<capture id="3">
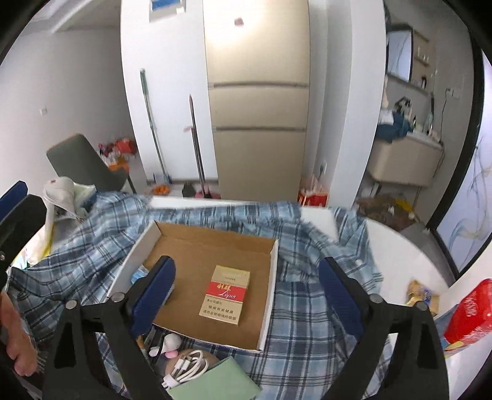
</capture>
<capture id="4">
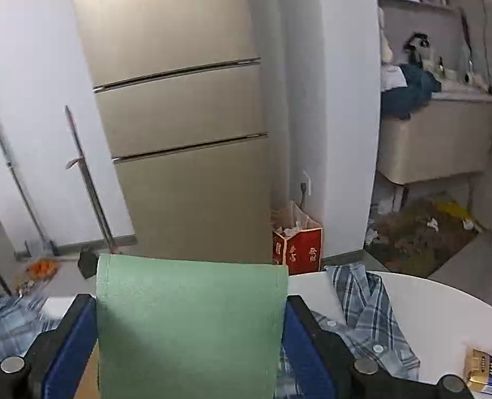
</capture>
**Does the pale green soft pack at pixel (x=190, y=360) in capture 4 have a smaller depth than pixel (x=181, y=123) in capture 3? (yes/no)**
yes

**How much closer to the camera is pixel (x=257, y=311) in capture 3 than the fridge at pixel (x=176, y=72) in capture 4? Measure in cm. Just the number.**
68.5

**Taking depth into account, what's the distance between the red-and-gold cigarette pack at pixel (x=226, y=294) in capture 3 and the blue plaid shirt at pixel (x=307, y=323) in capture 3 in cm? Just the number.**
13.1

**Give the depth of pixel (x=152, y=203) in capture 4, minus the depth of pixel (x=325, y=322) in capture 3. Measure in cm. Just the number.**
91.0

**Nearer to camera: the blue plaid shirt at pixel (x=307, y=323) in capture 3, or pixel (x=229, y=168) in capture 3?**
blue plaid shirt at pixel (x=307, y=323) in capture 3

